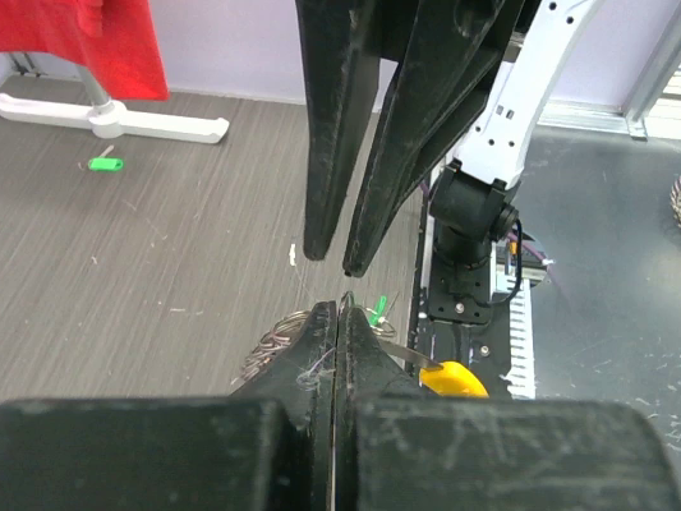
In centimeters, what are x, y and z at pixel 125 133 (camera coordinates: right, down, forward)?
(-32.0, -18.2, 74.3)

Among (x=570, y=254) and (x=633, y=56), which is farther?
(x=633, y=56)

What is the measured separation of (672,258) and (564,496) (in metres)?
0.700

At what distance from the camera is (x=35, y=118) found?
2.474 feet

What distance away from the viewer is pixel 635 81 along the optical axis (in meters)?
0.719

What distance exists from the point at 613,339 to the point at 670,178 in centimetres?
28.4

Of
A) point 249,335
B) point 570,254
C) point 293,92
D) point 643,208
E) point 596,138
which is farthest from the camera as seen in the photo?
point 293,92

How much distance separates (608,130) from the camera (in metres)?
0.737

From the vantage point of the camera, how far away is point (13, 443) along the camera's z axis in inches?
1.32

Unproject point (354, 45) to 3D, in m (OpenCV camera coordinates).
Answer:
(0.003, -0.051, 0.122)

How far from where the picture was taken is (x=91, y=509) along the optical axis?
0.031m

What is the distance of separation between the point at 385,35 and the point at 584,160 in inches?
25.47

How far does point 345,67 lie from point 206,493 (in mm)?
112

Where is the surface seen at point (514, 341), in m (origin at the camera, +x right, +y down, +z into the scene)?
(0.192, 0.095, 0.551)

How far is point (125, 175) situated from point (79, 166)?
7.3cm

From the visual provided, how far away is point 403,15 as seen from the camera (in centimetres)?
14.7

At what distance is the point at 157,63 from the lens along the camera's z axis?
0.579 meters

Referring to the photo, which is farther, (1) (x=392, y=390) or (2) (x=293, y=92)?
(2) (x=293, y=92)

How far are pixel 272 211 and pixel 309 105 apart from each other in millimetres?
533

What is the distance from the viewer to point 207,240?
0.633m

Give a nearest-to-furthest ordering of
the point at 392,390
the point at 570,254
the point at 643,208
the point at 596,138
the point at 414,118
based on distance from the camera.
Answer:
the point at 392,390
the point at 414,118
the point at 570,254
the point at 643,208
the point at 596,138

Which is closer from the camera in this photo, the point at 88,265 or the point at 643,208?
the point at 88,265

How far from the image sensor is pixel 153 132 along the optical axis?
28.89 inches
